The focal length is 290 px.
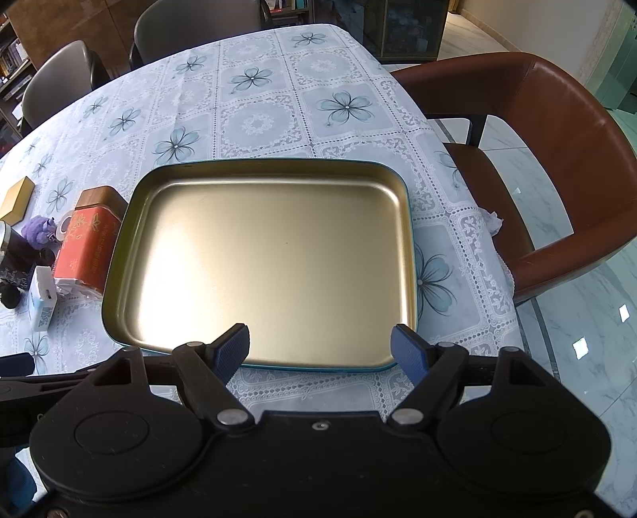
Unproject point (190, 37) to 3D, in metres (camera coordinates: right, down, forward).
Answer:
(-0.494, -0.845, 0.812)

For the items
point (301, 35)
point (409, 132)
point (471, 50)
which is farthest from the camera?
point (471, 50)

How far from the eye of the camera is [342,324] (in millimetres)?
261

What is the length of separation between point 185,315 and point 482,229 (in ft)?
1.065

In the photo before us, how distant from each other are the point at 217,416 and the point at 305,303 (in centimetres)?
21.5

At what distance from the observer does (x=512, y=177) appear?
1247mm

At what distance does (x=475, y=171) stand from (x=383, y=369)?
0.699 metres

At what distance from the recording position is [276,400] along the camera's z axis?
23.7 centimetres

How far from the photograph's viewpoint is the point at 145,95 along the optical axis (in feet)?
1.440

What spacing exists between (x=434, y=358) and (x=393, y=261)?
0.195 meters

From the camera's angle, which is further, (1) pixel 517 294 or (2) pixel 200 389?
(1) pixel 517 294

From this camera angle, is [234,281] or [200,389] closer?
[200,389]

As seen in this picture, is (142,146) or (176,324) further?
(142,146)

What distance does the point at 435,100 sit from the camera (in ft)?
1.969

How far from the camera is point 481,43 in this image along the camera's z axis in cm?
183.8

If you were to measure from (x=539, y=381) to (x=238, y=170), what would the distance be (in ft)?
1.062

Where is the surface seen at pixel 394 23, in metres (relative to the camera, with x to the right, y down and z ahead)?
(0.456, -1.482, 1.381)

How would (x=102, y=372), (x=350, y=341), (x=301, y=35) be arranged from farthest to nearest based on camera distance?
(x=301, y=35)
(x=350, y=341)
(x=102, y=372)

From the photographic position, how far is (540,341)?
3.067ft

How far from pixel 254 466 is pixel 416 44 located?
2.218 meters

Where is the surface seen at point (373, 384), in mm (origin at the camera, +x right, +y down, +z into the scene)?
(45, 107, 241)

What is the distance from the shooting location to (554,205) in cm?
117.2

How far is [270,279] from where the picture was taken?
28.0 centimetres
